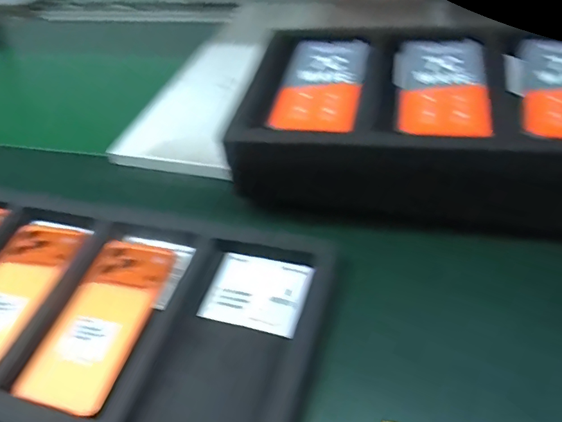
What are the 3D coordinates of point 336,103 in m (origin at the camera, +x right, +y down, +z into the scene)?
(0.054, -0.103, 0.452)

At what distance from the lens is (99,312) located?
1.384 feet

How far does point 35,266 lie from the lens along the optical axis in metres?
0.468

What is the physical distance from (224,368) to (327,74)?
0.990 feet

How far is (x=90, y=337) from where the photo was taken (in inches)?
15.98

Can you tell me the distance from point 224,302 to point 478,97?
296 millimetres

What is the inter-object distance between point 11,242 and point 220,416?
11.81 inches

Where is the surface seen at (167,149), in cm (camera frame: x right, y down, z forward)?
(-14.6, -7.9, 60.7)

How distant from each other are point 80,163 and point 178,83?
0.173 meters

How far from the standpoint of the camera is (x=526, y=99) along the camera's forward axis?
0.421 meters

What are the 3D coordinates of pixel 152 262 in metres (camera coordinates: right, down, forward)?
(-0.125, 0.050, 0.456)

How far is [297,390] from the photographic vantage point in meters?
0.345

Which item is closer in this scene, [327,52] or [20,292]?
[20,292]

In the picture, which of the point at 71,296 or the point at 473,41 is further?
the point at 473,41

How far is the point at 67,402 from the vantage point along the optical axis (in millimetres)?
371

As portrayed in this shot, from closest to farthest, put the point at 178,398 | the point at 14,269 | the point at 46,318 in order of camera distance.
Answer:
the point at 178,398
the point at 46,318
the point at 14,269

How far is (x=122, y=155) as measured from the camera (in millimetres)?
596

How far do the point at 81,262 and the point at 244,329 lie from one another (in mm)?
181

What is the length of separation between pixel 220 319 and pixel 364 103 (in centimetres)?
24.0

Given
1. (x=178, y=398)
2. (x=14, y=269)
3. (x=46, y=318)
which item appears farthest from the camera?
(x=14, y=269)

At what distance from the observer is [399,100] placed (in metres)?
0.440

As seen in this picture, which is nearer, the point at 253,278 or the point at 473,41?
the point at 253,278

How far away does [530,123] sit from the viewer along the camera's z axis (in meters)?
0.398
